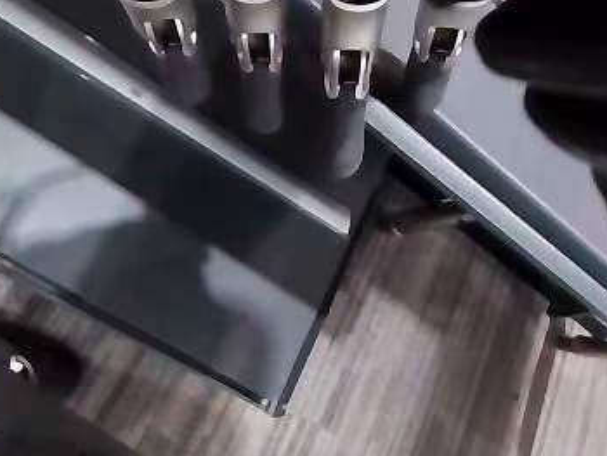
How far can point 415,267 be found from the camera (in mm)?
801

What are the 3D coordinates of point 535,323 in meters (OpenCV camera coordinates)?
(0.400, 0.165, 0.890)

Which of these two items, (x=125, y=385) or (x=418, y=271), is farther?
(x=418, y=271)

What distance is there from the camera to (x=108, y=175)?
1.556ft

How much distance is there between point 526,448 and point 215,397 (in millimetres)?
528

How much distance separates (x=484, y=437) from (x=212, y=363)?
0.52 metres

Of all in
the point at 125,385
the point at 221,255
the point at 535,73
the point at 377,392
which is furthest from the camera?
the point at 377,392

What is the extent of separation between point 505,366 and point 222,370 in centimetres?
54.6

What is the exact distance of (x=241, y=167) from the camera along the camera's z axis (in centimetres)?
53.6

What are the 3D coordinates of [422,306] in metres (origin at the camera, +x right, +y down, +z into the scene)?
(0.182, 0.120, 0.792)

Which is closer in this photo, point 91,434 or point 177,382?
point 91,434

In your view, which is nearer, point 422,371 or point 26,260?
point 26,260

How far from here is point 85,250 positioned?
17.91 inches

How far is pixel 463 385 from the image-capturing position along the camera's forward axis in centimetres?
79.8

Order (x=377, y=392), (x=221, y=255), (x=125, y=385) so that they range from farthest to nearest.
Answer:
(x=377, y=392), (x=125, y=385), (x=221, y=255)

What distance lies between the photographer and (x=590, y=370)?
928 mm

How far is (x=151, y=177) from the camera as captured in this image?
492mm

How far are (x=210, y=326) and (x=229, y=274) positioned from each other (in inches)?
2.07

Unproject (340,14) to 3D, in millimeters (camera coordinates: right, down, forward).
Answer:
(9, -49, 122)

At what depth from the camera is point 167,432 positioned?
0.60 metres

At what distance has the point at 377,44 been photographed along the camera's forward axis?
0.13 metres

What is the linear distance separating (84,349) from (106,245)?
17.0 centimetres

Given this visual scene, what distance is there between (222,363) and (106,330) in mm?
172
